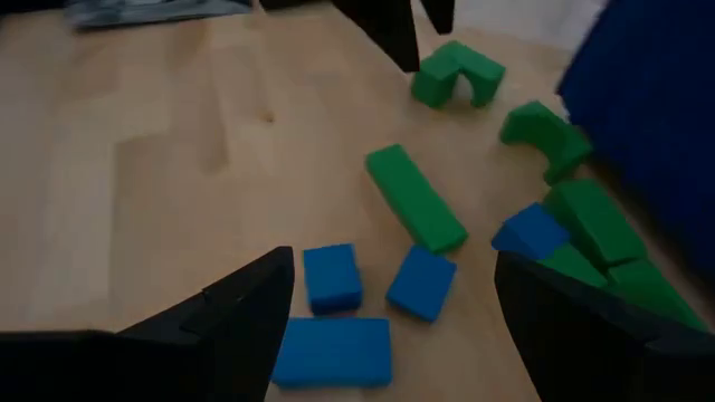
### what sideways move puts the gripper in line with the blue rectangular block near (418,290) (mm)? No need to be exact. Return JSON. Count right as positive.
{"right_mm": 22}

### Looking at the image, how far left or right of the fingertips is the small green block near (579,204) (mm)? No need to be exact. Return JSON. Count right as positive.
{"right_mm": 132}

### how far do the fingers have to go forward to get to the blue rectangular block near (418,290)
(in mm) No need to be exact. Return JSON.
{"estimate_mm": 79}

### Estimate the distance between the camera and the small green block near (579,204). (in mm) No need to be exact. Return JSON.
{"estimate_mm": 235}

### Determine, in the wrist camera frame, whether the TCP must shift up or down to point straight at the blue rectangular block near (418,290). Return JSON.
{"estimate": "down"}

